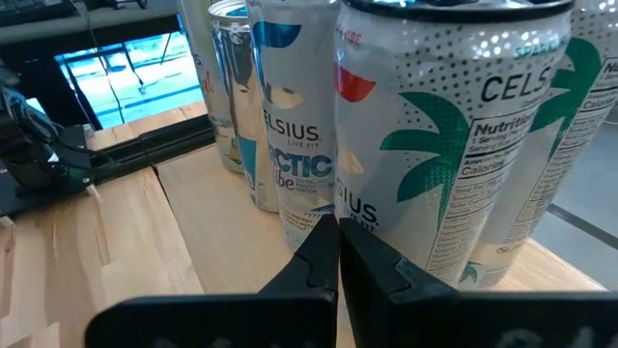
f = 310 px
> Is point <233, 82> more remote from the camera than point <506, 231>? True or false?
true
> Is point <69, 111> more remote from the camera than point <140, 77>? True or false?
false
> Is point <164, 77> more remote from the camera than point <373, 238>? True or false?
true
> Need depth of point <122, 238> from the camera. [metres]
around 0.41 m
> Not the pixel distance, the real one: how far is point <233, 82> from point <506, 231> in metres?
around 0.15 m
